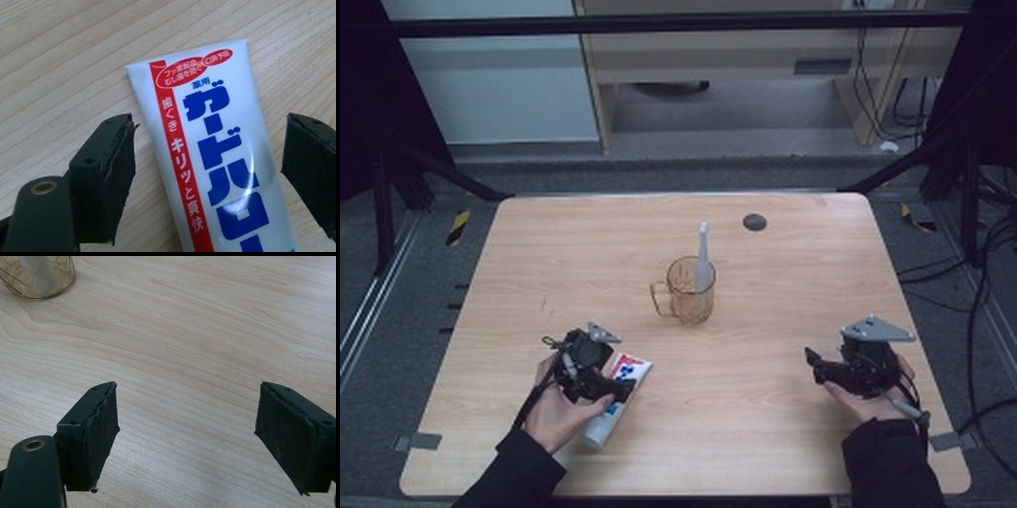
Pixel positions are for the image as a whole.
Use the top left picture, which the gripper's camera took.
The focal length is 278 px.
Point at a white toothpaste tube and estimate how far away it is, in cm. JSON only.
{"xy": [215, 156], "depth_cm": 10.7}
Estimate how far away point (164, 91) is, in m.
0.12
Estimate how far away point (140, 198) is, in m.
0.13
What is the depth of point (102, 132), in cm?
8.2
